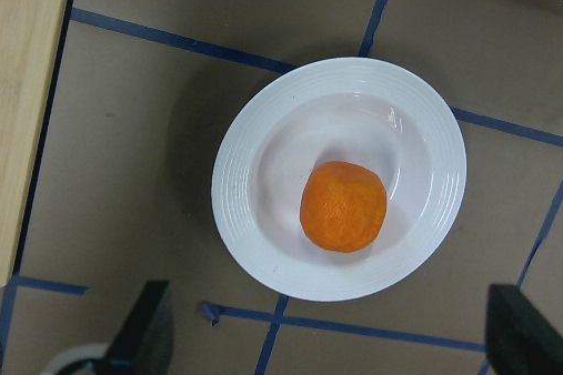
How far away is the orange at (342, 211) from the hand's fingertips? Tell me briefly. 0.247m from the fingertips.
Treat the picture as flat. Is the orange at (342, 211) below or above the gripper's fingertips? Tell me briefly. In the picture, the orange at (342, 211) is above the gripper's fingertips.
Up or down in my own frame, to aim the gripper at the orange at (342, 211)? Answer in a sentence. The gripper should go down.
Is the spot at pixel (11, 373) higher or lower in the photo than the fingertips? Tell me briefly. In the photo, the spot at pixel (11, 373) appears lower than the fingertips.
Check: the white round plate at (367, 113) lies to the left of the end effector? no
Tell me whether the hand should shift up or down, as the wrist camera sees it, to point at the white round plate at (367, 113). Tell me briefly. Up, in its own frame.
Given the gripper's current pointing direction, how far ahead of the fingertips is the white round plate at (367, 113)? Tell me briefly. 0.285m more.
